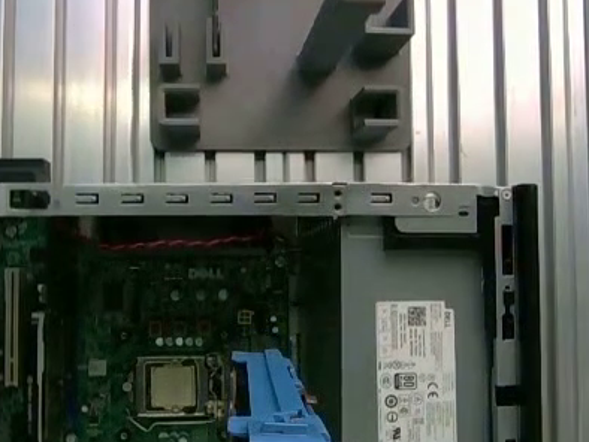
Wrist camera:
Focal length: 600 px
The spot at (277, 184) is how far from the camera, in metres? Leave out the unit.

0.300

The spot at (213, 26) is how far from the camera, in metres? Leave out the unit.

0.444

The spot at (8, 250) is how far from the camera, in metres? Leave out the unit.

0.422

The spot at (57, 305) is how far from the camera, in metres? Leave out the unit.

0.377

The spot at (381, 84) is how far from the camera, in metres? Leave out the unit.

0.488

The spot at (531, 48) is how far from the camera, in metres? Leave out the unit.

0.517

